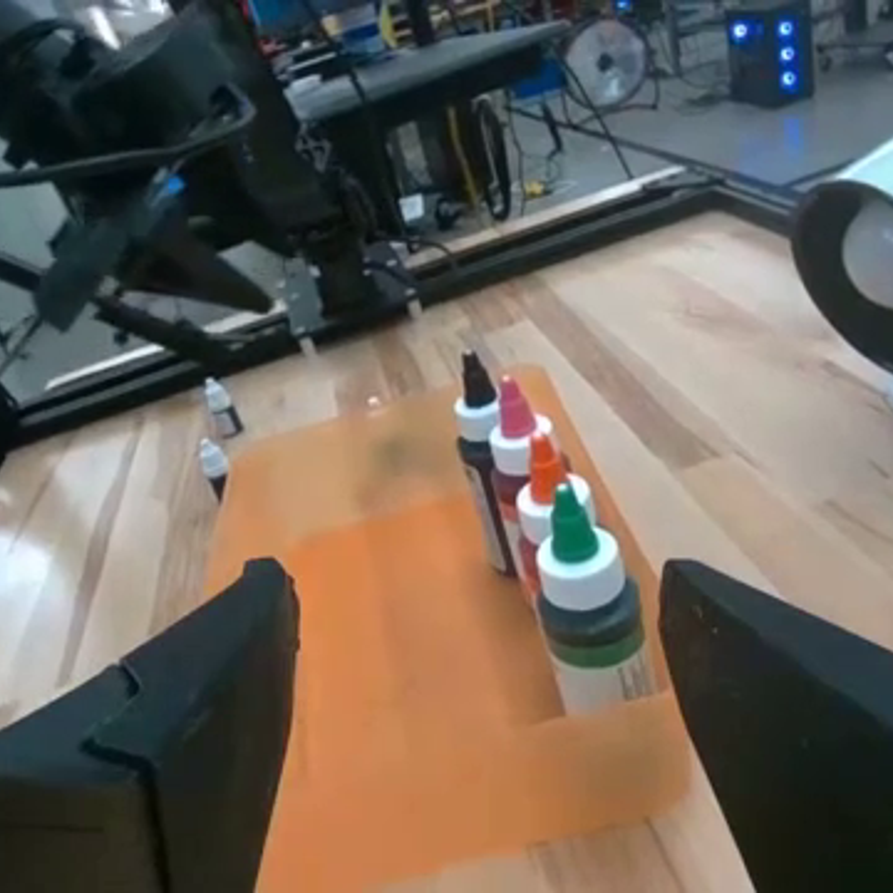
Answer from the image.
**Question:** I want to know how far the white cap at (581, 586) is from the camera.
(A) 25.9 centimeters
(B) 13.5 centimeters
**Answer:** A

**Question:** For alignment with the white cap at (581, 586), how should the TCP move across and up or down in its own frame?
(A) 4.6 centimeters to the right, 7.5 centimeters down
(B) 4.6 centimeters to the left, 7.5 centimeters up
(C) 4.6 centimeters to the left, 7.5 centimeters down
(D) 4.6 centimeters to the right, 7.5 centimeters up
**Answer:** A

